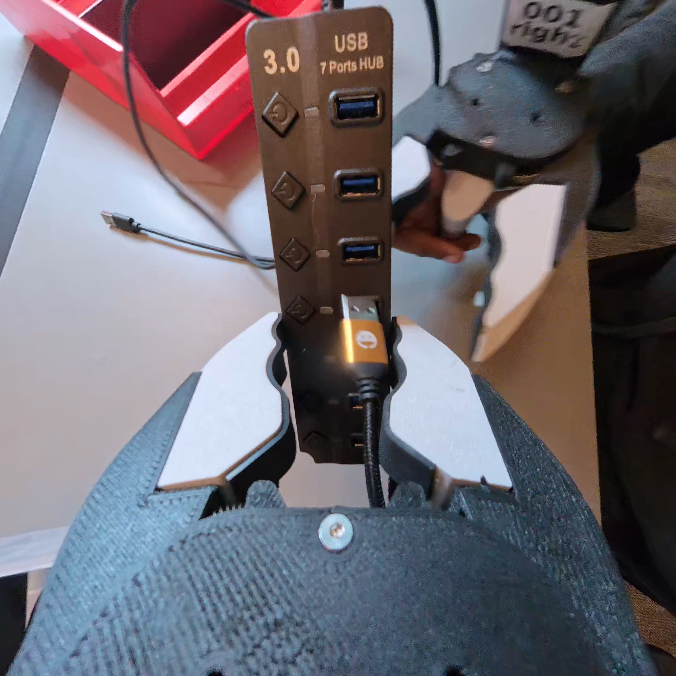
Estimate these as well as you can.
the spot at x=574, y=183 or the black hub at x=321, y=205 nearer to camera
The black hub at x=321, y=205
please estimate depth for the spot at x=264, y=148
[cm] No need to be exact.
Approximately 10 centimeters
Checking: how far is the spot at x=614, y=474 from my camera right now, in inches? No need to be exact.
Approximately 10 inches
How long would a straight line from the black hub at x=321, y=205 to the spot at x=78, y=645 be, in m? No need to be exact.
Approximately 0.11 meters
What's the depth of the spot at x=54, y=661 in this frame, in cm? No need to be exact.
Approximately 4 centimeters
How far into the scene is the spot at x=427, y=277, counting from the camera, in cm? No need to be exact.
Approximately 28 centimeters
